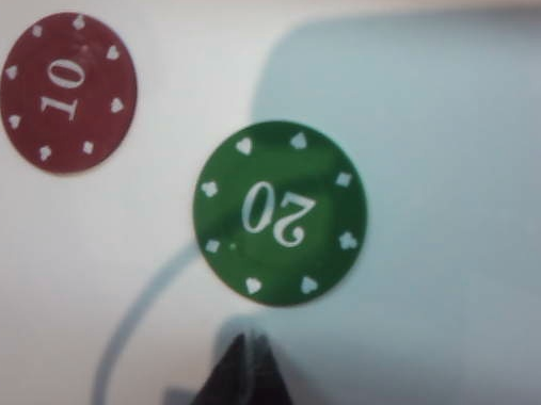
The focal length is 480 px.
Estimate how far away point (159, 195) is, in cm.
11.3
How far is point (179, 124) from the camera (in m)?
0.11
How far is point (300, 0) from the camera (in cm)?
10.3
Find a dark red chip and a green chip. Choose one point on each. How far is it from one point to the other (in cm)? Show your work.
Dark red chip: pixel (68, 79), depth ≈ 11.7 cm
Green chip: pixel (280, 205), depth ≈ 10.3 cm
Gap in the image plane ≈ 5.9 cm
Depth gap = 11.7 - 10.3 = 1.4 cm
Total distance = √(gap in the image plane² + depth gap²) = √(5.9² + 1.4²) = 6.1 cm
